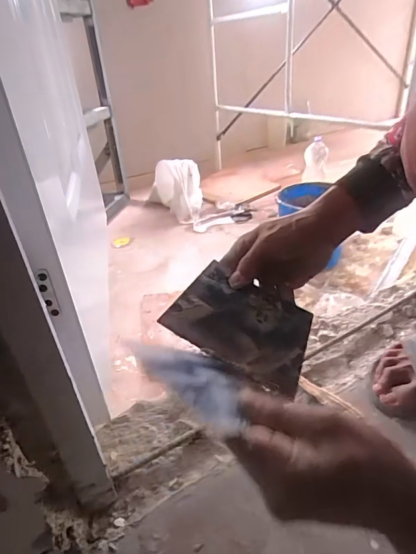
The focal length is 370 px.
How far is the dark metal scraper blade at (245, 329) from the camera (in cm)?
38.7
